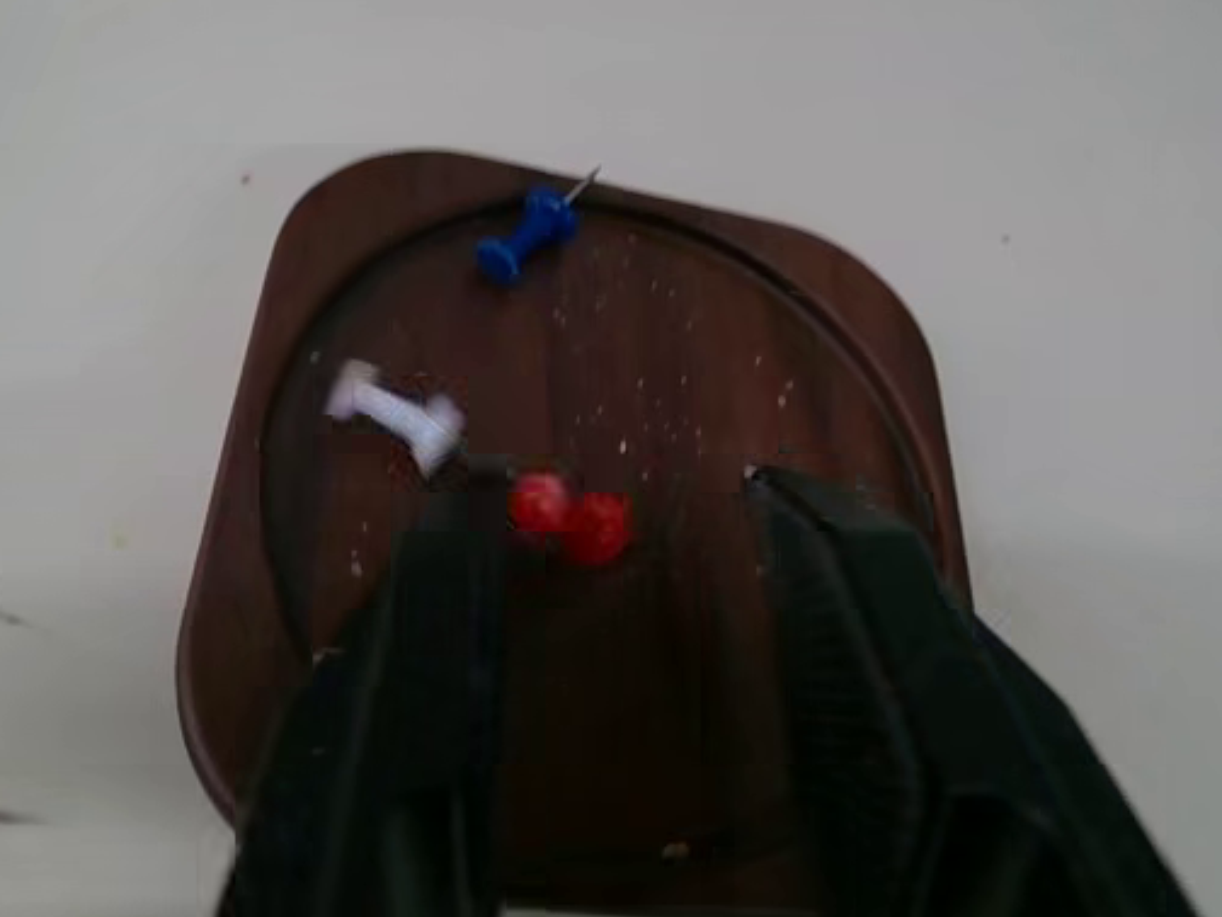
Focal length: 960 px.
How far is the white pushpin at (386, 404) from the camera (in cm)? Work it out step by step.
Actual span ~ 1.7 cm
Edge pixels: (339, 374), (455, 449)
Span in pixels = sqrt((455 - 339)**2 + (449 - 374)**2) = 138 px
Depth = focal length * actual span / span in pixels = 960 * 1.7 / 138 = 11.8 cm
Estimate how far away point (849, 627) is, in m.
0.070
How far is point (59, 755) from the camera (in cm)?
9.9
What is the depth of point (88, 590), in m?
0.106
